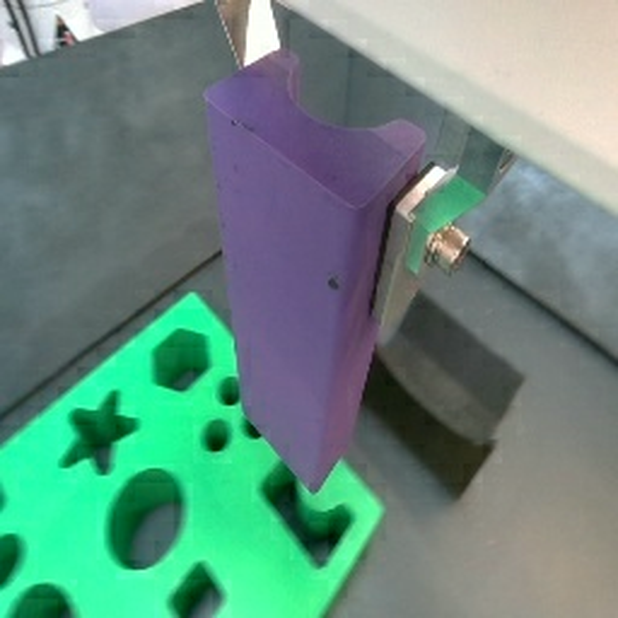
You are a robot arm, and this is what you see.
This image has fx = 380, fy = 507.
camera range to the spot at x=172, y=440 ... 291 millimeters.
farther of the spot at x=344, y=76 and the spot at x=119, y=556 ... The spot at x=344, y=76.
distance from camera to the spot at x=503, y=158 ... 89 millimeters.
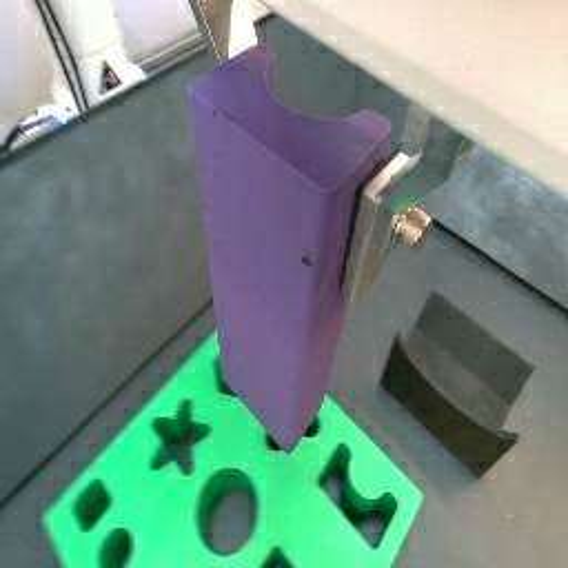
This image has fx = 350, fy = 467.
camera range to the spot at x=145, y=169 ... 414 millimeters.
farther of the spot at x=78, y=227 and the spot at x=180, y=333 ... The spot at x=180, y=333.
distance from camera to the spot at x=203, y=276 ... 450 millimeters.
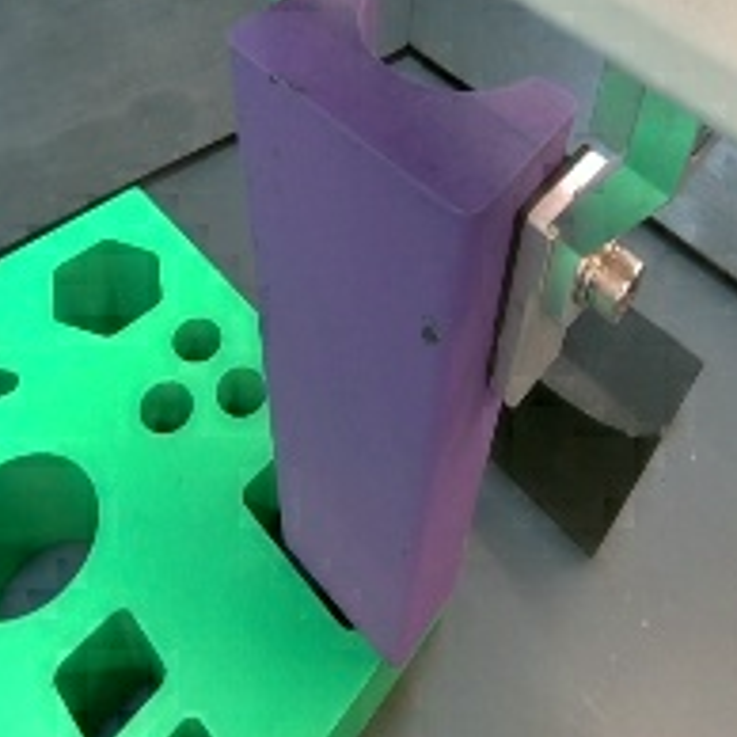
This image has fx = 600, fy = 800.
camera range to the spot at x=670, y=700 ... 261 millimeters.
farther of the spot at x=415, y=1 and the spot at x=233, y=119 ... The spot at x=415, y=1.
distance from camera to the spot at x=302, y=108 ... 116 millimeters.
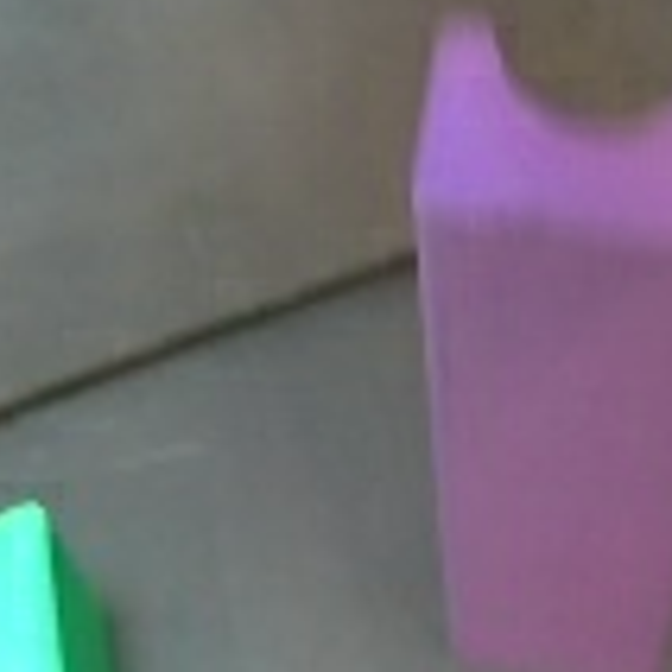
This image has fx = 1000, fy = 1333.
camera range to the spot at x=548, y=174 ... 165 millimeters.
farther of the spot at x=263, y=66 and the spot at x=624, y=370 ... The spot at x=263, y=66.
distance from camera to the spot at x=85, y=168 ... 331 millimeters.
